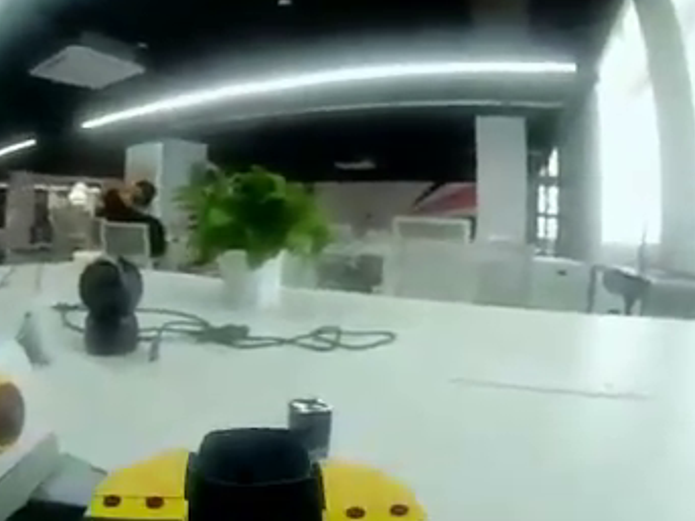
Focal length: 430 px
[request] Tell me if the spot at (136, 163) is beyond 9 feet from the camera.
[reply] yes
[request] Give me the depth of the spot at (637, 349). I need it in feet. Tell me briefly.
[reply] 2.1 feet from the camera.
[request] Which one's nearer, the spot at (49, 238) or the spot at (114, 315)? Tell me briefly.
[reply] The nearer one is the spot at (114, 315).
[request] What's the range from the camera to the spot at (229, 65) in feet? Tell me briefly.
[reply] 11.8 feet from the camera.
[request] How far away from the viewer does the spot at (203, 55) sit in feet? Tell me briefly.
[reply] 11.1 feet or so.
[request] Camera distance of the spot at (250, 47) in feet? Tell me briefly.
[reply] I'd estimate 10.9 feet.
